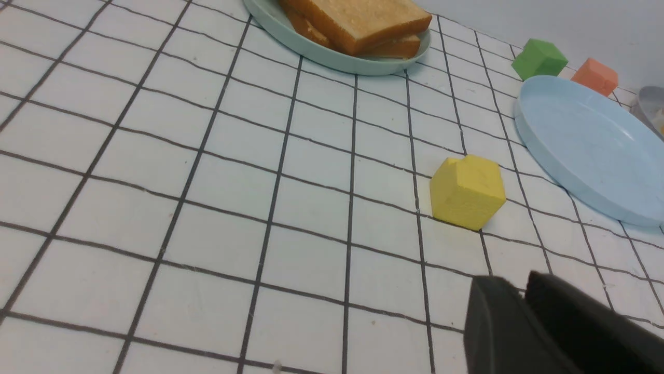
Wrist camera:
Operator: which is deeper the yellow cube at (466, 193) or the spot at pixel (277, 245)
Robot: The yellow cube at (466, 193) is deeper.
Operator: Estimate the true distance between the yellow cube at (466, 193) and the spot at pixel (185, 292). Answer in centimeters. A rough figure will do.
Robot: roughly 18 centimeters
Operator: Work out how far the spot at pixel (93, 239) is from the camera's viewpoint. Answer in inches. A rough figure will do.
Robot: Depth: 9 inches.
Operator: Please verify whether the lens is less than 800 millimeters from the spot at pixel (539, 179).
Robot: Yes
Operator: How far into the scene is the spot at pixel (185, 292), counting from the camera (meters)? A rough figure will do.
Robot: About 0.22 meters from the camera.
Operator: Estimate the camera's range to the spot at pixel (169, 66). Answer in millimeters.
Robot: Estimated at 319 millimeters.
